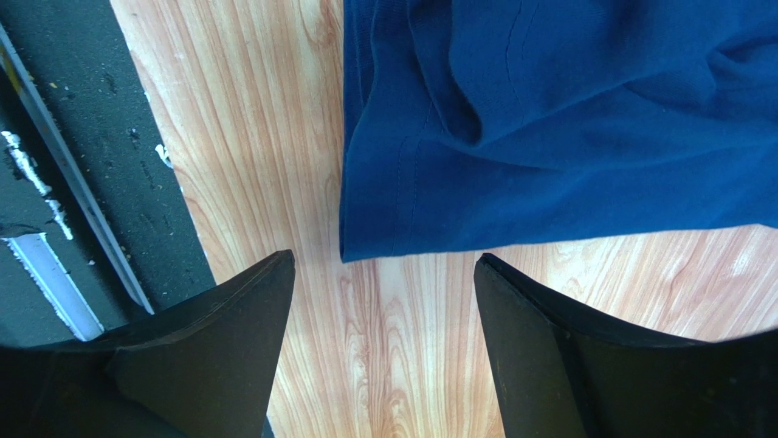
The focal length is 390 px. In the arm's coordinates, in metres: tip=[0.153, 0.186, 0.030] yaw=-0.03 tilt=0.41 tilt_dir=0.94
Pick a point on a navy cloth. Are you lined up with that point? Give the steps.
Navy cloth: at (560, 119)
Spot straight below the gripper: (373, 240)
Offset right in the picture ~ 0.071 m
Offset up in the picture ~ 0.047 m
Picture right, in the arm's axes = (cos(yaw), sin(yaw)) = (cos(-0.03), sin(-0.03)) = (1.000, -0.030)
Picture up, in the arm's axes = (-sin(yaw), cos(yaw)) = (0.030, 1.000)
Move = offset right * picture right + offset up * picture up = 0.071 * (1.000, -0.030) + 0.047 * (0.030, 1.000) = (0.072, 0.045) m
Goal = tip + move = (0.153, 0.186) + (0.072, 0.045) = (0.225, 0.231) m
Distance to move = sqrt(0.072**2 + 0.045**2) = 0.085 m
Lined up (within 0.02 m)? 0.085 >= 0.02, so no
